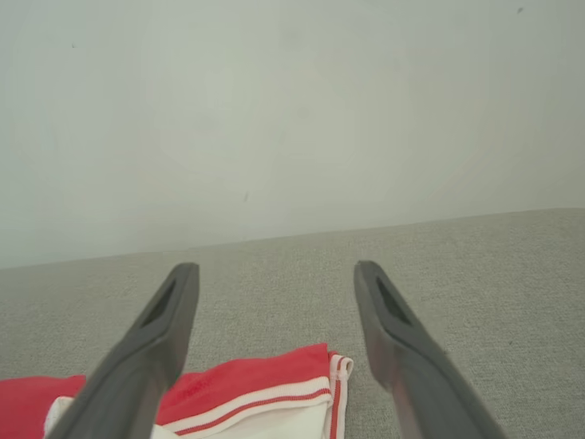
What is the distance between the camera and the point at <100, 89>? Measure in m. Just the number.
0.522
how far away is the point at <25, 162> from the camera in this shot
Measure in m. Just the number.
0.572
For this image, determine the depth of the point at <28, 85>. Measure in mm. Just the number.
525
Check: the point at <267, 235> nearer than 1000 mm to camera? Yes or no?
Yes
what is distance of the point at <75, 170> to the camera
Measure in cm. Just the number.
57.2
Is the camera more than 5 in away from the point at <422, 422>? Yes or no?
No
